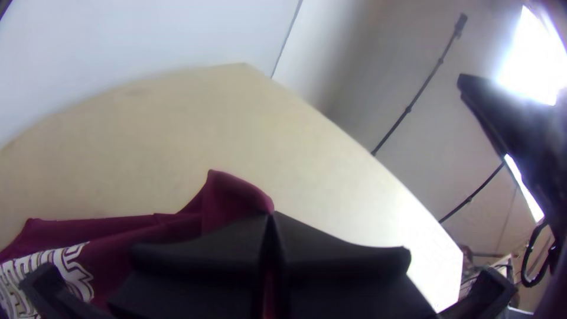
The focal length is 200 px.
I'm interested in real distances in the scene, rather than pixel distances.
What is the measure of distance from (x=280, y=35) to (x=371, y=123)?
3.367 feet

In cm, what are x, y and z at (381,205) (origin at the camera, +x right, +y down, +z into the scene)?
(18.6, 6.9, 29.8)

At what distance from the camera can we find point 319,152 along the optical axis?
0.335 m

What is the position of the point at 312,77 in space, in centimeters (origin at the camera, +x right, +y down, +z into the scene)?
(25.6, -50.7, 110.3)

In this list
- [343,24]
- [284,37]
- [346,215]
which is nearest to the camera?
[346,215]

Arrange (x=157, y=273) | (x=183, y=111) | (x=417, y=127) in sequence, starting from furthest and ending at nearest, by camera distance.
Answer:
(x=417, y=127), (x=183, y=111), (x=157, y=273)

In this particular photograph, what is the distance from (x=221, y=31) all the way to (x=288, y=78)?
507 millimetres

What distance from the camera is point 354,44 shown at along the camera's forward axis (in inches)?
44.92

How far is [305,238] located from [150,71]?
55.4 centimetres

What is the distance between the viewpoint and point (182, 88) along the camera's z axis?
345mm

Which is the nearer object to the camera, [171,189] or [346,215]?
[171,189]

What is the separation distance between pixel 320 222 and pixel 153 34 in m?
0.524

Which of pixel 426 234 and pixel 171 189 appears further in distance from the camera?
pixel 426 234

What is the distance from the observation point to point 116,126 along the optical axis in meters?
0.239

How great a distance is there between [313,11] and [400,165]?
112.1 cm

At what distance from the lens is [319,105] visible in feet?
4.866

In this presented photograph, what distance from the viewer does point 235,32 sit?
536mm

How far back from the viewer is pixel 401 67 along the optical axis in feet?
3.455

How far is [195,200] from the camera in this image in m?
0.209

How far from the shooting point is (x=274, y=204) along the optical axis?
0.242 metres

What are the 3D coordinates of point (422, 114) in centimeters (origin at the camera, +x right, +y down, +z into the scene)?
(96.9, -31.2, 99.9)

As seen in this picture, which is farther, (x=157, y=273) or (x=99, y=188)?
(x=99, y=188)

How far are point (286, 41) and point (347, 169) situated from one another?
2.139 feet
